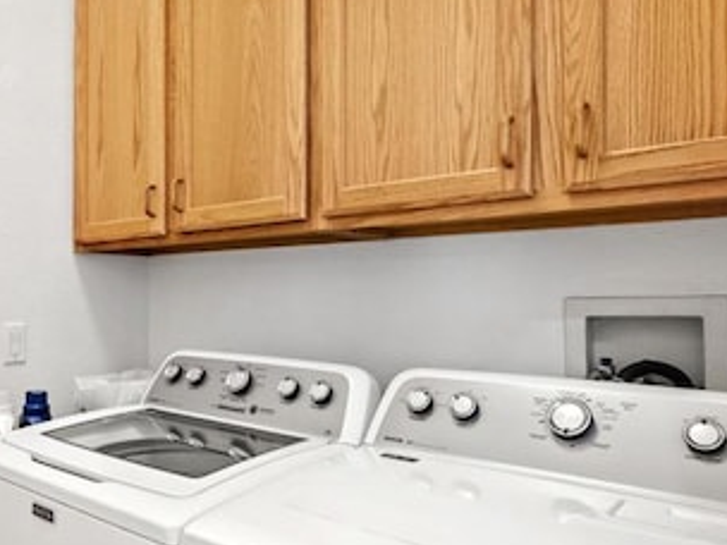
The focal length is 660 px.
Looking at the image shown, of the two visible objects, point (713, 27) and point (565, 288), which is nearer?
point (713, 27)

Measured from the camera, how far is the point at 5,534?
1.10 metres

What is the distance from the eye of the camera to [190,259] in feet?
6.87

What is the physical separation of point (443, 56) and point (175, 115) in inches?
29.1

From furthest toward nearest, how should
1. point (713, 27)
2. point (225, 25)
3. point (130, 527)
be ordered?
point (225, 25), point (713, 27), point (130, 527)

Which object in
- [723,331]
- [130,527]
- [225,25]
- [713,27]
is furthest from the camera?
[225,25]

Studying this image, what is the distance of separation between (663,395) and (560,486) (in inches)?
8.4

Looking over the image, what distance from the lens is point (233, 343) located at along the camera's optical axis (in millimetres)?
1964

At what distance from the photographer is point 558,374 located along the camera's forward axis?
150 cm

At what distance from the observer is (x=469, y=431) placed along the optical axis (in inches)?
50.8

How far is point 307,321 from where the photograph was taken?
6.04 ft

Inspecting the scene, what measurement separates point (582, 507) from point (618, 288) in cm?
55

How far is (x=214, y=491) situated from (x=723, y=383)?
95 cm

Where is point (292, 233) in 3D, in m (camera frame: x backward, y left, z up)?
(-1.56, 0.17, 0.09)

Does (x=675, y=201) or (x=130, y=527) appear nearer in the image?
(x=130, y=527)

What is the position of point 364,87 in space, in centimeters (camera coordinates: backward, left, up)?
(-143, 2, 37)

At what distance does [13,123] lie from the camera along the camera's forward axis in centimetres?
180

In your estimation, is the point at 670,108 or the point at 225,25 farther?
the point at 225,25

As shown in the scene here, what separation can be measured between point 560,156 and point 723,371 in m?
0.51

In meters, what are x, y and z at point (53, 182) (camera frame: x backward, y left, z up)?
(-1.90, 0.94, 0.28)

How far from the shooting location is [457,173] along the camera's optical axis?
132cm

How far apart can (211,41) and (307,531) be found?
126cm

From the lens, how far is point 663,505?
109 centimetres
